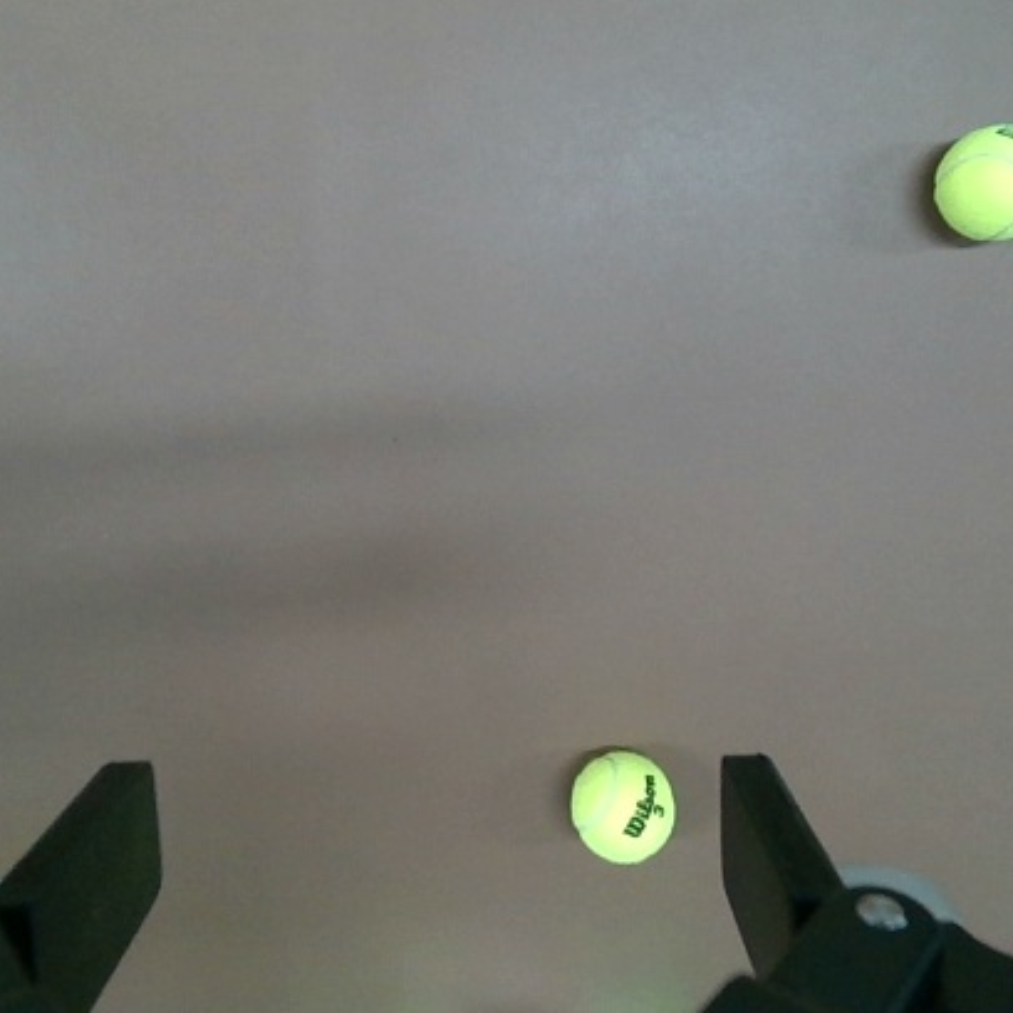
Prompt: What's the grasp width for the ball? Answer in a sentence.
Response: The real-world width of the ball is close to 6.7 cm.

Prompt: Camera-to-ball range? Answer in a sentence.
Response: From the lens, the ball is about 60.3 cm away.

